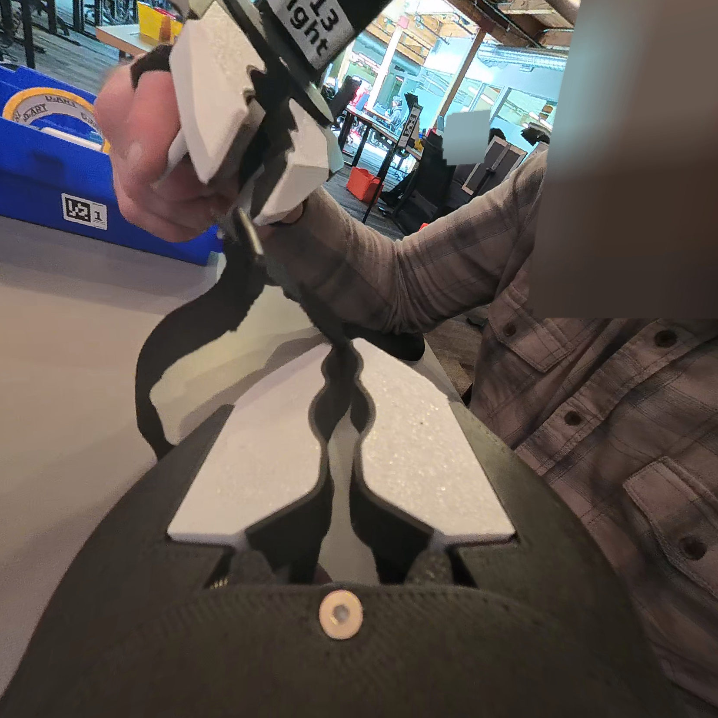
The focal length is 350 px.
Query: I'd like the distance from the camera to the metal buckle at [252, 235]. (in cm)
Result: That's 11.4cm.
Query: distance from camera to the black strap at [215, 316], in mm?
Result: About 379mm from the camera.
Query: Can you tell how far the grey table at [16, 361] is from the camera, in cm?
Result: Depth: 25.2cm.
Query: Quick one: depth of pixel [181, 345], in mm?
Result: I'd estimate 332mm.
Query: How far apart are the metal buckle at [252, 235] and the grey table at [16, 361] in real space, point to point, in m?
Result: ~0.267m
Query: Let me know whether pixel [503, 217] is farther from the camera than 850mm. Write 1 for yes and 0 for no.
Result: 0
